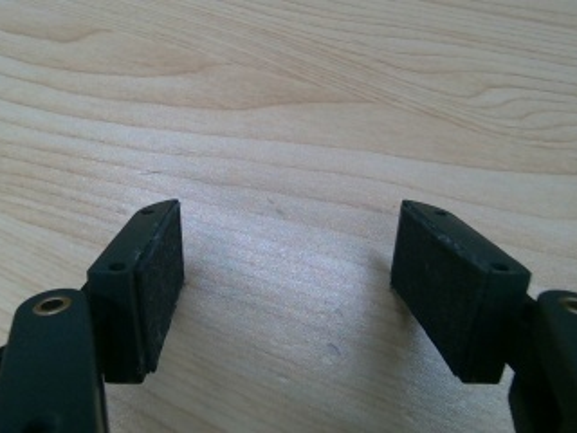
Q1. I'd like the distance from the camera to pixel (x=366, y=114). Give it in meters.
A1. 0.142 m.

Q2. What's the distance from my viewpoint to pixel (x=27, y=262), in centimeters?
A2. It's roughly 10.8 cm from the lens.

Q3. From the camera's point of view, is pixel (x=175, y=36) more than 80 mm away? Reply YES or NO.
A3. YES

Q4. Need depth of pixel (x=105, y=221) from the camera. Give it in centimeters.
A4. Its depth is about 11.6 cm.

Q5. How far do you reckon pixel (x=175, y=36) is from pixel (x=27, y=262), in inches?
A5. 4.0 in or so.

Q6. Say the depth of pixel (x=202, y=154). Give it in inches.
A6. Pixel (x=202, y=154) sits about 5.1 in away.

